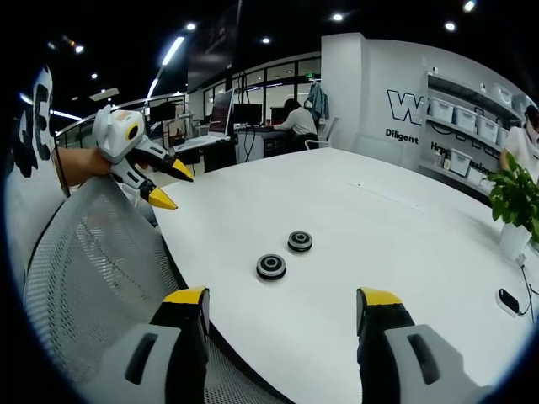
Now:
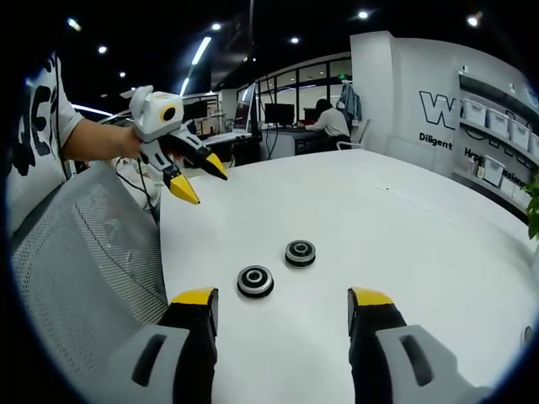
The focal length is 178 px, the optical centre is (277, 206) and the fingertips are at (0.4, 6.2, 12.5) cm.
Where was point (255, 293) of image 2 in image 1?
[272, 276]
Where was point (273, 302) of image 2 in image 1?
[287, 281]
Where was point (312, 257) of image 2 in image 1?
[309, 244]
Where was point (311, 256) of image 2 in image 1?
[309, 243]
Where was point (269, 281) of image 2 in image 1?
[283, 265]
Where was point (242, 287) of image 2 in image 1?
[261, 271]
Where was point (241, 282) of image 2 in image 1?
[260, 267]
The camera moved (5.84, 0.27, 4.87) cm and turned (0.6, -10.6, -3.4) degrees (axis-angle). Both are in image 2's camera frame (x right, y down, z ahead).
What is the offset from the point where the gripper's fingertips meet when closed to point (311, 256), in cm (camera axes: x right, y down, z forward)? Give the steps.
In image 1: (309, 243)
Lens distortion: small
With the camera's turn undone = (309, 243) rotated by (-0.6, 10.6, 3.4) degrees = (342, 250)
Disparity in x = 342 - 311 = 31 px
Pixels from centre = 342 - 277 = 65 px
Depth = (focal length × move right - pixels from centre × move ahead) / disparity = (178 × 5.84 - 65 × 4.87) / 31 = (1039.52 - 316.55) / 31 = 722.97 / 31 = 23.3 cm
Right of the camera ≈ 4.6 cm
Down from the camera ≈ 6.7 cm
From the fingertips = (right, down, depth) - fingertips = (4.6, 6.7, 23.3) - (0.4, 6.2, 12.5) = (4.2, 0.5, 10.8) cm
Between the fingers? no
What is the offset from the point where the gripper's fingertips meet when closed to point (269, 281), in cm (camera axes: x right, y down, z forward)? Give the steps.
In image 1: (283, 265)
Lens distortion: small
With the camera's turn undone = (283, 265) rotated by (-0.6, 10.6, 3.4) degrees = (313, 270)
Disparity in x = 313 - 269 = 44 px
Pixels from centre = 313 - 277 = 36 px
Depth = (focal length × move right - pixels from centre × move ahead) / disparity = (178 × 5.84 - 36 × 4.87) / 44 = (1039.52 - 175.32) / 44 = 864.2 / 44 = 19.6 cm
Right of the camera ≈ -0.9 cm
Down from the camera ≈ 8.8 cm
From the fingertips = (right, down, depth) - fingertips = (-0.9, 8.8, 19.6) - (0.4, 6.2, 12.5) = (-1.3, 2.6, 7.1) cm
Between the fingers? no
